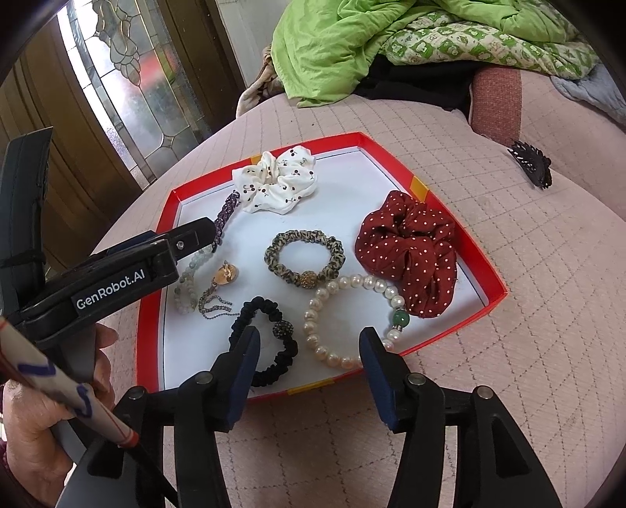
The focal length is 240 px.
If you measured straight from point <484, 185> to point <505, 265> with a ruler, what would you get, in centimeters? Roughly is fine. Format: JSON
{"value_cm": 12}
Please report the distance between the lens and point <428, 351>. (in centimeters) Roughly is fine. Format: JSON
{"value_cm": 14}
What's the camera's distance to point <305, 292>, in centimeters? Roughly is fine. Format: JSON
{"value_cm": 18}
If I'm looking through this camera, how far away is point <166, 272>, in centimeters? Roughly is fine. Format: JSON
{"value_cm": 9}
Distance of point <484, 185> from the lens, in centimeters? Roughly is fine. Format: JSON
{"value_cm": 22}
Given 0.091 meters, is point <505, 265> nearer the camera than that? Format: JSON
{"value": false}
